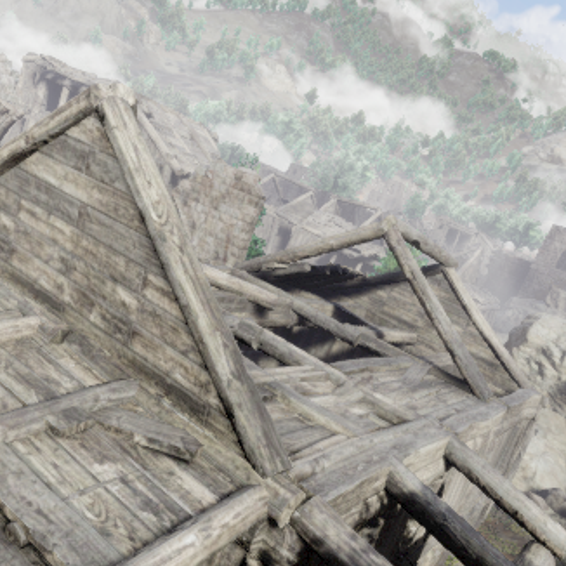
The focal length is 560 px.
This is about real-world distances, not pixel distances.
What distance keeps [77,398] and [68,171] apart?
3.35 m

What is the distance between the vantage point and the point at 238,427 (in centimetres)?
593

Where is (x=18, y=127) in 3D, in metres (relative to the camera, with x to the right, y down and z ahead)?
(-16.82, -9.51, 37.67)

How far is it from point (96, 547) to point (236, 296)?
1000 centimetres

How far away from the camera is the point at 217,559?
19.1ft

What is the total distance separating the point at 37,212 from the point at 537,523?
29.3 ft

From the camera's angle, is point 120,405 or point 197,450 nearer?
point 197,450

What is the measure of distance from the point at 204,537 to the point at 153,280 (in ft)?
10.6

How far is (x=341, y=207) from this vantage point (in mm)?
63855

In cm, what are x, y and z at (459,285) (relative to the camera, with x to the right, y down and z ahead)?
(591, 20, 1872)

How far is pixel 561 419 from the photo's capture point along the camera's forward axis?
24857mm

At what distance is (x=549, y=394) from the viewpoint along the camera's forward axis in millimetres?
25429

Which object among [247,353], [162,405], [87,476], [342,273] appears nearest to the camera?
[87,476]

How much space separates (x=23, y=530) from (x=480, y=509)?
14.4 meters

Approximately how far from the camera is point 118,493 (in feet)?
17.0

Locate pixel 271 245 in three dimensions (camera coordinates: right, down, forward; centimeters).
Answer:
(-95, -292, 5021)

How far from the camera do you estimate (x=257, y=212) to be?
1947 centimetres

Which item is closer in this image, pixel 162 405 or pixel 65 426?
pixel 65 426

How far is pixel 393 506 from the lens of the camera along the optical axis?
7.69m

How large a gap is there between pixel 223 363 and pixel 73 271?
2946 millimetres

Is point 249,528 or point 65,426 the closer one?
point 249,528

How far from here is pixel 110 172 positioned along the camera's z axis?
293 inches

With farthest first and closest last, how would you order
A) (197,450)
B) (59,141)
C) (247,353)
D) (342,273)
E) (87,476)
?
(247,353), (342,273), (59,141), (197,450), (87,476)
